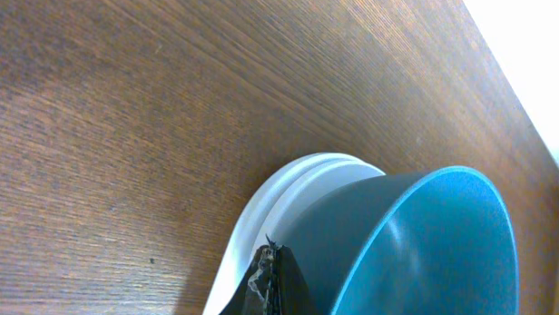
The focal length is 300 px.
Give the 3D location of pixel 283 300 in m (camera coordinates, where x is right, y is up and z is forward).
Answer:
(0.001, -0.030, 0.061)

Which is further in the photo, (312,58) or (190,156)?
(312,58)

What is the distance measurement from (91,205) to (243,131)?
0.089 m

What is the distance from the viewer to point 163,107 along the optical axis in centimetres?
15.5

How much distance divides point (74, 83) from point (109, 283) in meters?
0.096

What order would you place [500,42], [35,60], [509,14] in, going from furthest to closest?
[500,42] > [509,14] > [35,60]

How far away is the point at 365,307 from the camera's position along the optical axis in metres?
0.185

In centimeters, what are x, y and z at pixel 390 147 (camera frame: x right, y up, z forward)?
(10.4, 0.9, 27.4)

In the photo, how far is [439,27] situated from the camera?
0.326 m

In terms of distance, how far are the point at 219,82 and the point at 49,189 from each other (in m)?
0.098

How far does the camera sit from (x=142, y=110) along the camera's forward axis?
149 millimetres

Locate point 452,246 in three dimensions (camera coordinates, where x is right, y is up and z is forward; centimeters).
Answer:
(10.9, -5.6, 18.4)

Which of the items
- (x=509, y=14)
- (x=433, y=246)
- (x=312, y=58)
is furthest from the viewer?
(x=509, y=14)

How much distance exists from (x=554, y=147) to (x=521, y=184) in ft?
0.590

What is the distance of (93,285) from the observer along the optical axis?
13.7 cm

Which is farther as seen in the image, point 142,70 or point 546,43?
point 546,43

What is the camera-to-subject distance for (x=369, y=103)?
0.838ft

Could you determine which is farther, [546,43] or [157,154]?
[546,43]

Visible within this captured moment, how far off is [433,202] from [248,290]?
14.7 centimetres

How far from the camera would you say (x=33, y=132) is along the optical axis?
0.124 m

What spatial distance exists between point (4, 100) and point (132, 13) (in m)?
0.067

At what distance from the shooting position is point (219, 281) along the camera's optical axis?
162 mm

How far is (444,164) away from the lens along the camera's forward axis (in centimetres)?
33.8
